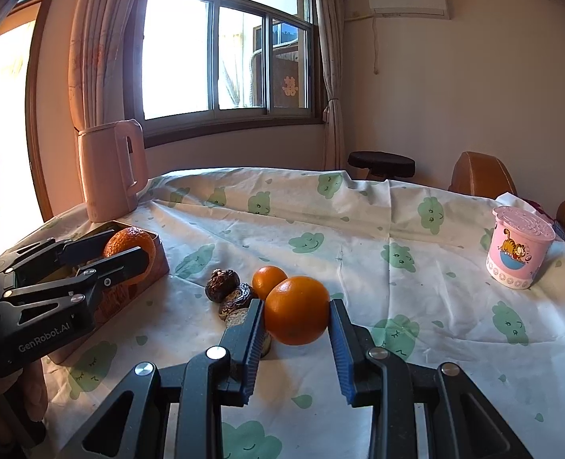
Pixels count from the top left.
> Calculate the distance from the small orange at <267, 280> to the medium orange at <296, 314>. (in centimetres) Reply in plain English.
The medium orange at <296, 314> lies at a distance from the small orange at <267, 280> of about 11.5 cm.
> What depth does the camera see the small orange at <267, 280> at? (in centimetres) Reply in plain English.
In camera coordinates, the small orange at <267, 280> has a depth of 22.0 cm.
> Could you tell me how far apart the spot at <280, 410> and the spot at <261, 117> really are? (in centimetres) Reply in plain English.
Going straight from the spot at <280, 410> to the spot at <261, 117> covers 183.3 cm.
